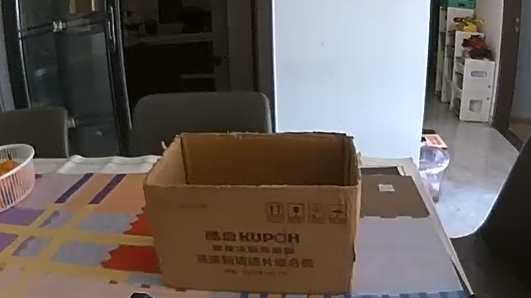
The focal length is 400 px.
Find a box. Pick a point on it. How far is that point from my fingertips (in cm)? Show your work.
Where the fingertips would meet: at (312, 292), depth: about 12.9 cm
Box: at (243, 210), depth: about 41.1 cm
Ahead = object depth - fingertip depth = 41.1 - 12.9 = 28.2 cm
Right of the fingertips: about -6.9 cm
Down from the fingertips: about -0.6 cm
Distance = sqrt(ahead^2 + right^2 + down^2) = sqrt(28.2^2 + (-6.9)^2 + (-0.6)^2) = 29.0 cm
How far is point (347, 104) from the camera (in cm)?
157.5
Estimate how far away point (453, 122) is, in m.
3.565
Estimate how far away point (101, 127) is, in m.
1.827
